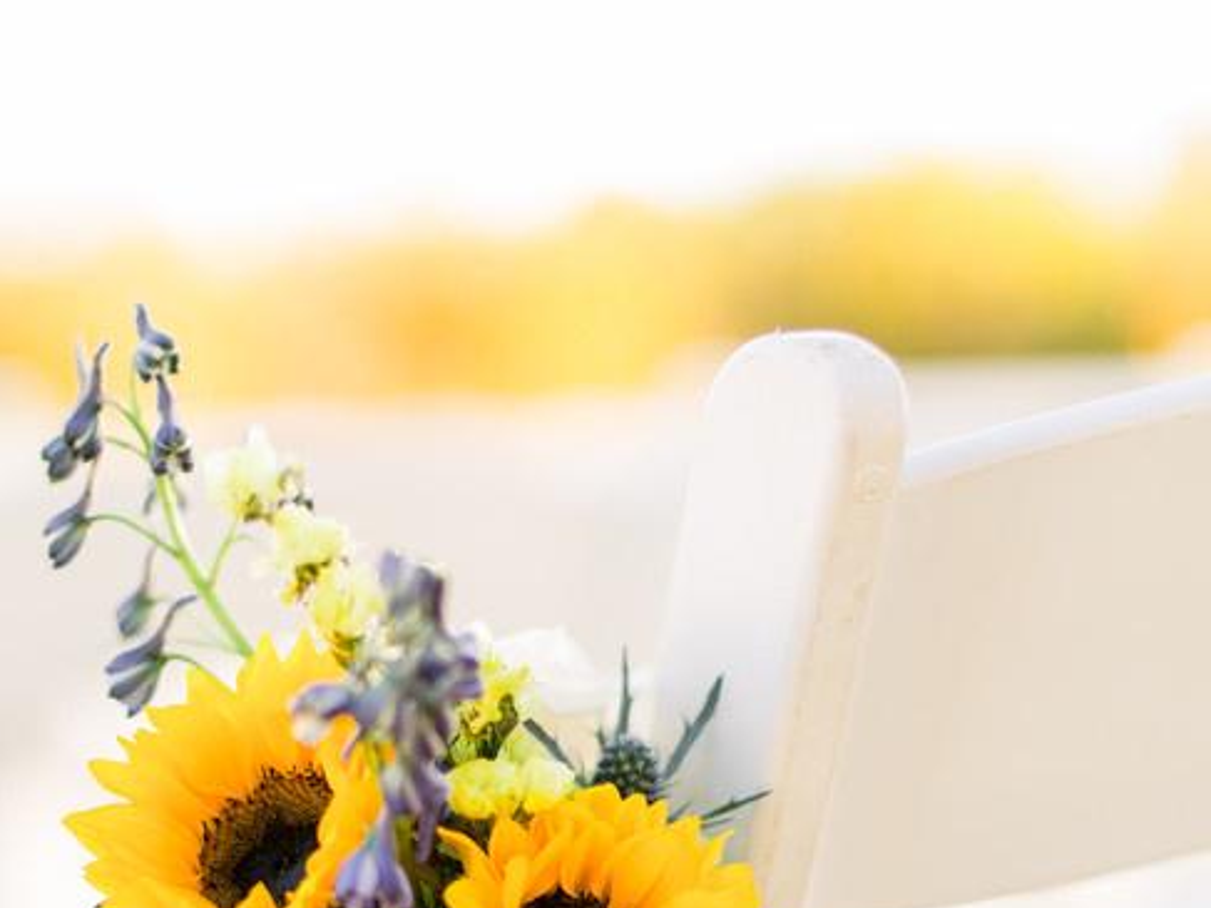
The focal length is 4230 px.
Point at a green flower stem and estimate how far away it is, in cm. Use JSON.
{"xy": [180, 533], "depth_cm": 119.6}
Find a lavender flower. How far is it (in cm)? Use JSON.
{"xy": [399, 722], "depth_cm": 105.3}
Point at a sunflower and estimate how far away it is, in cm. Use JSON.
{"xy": [227, 822], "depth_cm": 114.9}
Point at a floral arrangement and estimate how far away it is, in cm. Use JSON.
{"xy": [391, 834], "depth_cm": 106.4}
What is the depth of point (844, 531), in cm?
109.7
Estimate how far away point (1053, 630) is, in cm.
114.6
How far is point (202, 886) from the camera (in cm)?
114.4
